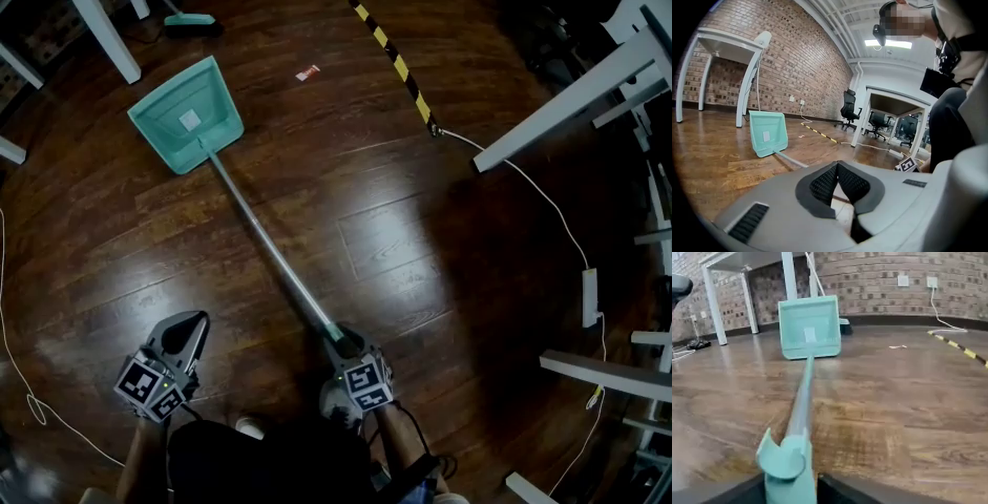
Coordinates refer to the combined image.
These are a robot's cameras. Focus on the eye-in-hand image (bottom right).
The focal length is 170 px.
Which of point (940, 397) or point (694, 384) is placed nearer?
point (940, 397)

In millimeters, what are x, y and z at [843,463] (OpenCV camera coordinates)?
(19, 101, 183)

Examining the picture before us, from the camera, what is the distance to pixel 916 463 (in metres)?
0.177

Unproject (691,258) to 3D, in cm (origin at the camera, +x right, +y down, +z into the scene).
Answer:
(-167.6, -160.9, 139.9)

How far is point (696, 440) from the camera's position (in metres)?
0.208

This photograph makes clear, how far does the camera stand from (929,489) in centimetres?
14.5

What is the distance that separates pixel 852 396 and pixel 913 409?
11.6 centimetres

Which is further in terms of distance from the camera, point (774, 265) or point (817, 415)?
point (774, 265)

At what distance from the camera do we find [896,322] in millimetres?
1412

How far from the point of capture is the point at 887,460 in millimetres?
185

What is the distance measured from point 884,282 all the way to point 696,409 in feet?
5.072

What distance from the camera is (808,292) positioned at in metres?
1.446

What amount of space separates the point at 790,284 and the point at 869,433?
39.32 inches

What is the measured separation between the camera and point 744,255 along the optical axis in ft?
3.207

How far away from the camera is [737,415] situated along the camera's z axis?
27.9 centimetres

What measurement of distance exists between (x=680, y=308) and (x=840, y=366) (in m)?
2.697

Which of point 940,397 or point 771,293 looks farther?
point 771,293
